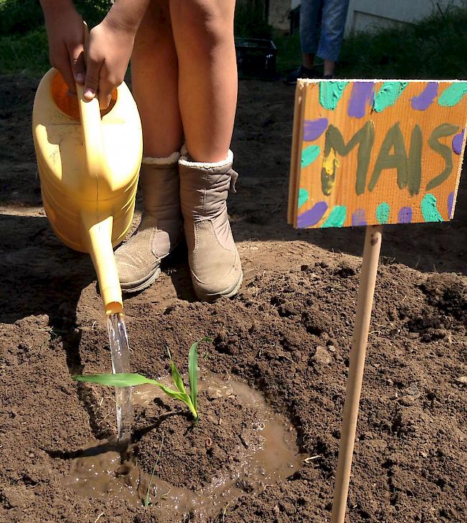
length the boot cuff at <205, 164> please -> 0.3 feet.
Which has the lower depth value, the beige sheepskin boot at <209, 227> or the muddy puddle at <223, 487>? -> The muddy puddle.
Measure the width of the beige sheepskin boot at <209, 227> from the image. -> 0.3 feet.
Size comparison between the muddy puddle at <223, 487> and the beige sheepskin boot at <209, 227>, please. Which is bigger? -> The muddy puddle.
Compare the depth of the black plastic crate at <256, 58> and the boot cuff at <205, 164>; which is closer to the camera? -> The boot cuff.
